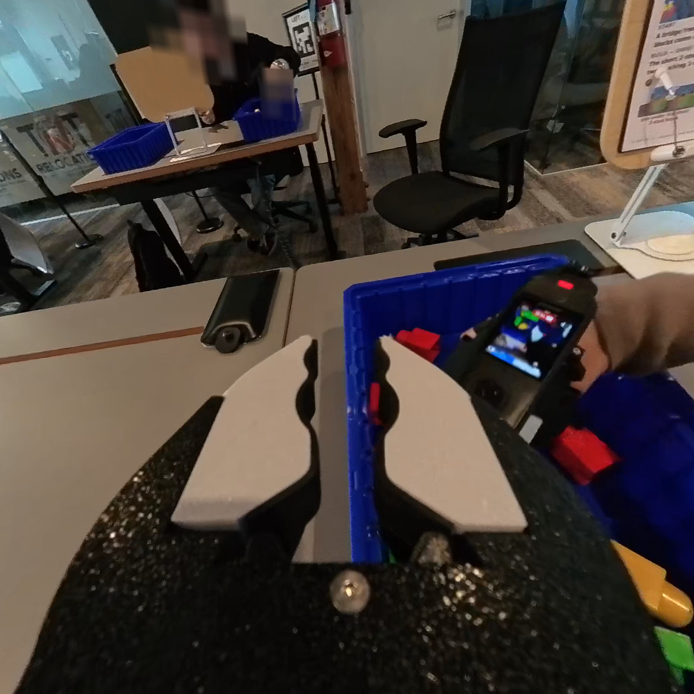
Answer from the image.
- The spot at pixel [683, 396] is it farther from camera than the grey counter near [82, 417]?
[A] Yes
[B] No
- B
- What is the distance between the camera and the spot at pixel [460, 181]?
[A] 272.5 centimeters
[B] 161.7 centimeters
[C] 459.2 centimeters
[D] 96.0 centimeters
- B
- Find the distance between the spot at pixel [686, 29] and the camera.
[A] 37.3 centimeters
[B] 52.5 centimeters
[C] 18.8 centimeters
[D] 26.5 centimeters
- A
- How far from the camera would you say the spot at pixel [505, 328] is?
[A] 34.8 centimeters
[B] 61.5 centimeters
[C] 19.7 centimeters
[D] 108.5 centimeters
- C
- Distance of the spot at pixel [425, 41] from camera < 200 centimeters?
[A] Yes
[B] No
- B
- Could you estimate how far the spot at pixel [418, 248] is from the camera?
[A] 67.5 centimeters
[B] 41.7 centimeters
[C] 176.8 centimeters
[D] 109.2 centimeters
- A
